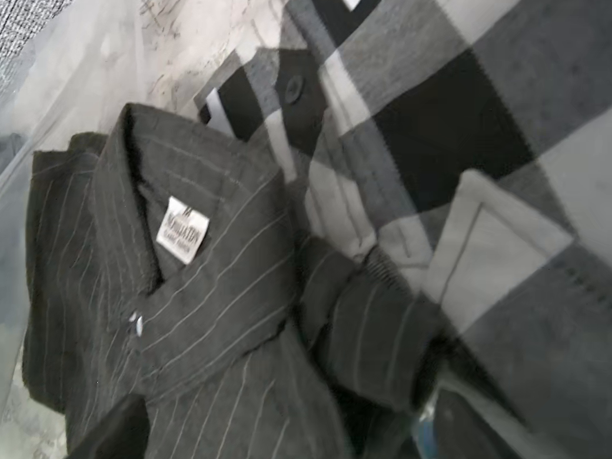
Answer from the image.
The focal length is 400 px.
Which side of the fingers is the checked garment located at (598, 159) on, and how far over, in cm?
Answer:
right: 7.2
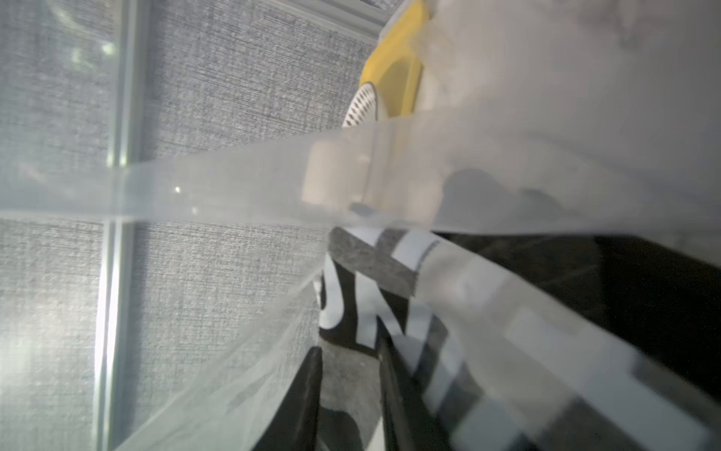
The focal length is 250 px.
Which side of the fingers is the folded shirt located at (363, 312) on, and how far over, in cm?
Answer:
right: 0.4
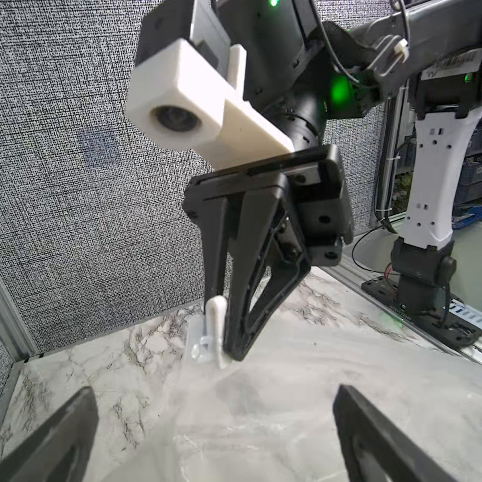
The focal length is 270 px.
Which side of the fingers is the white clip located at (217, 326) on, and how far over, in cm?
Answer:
right: 0.3
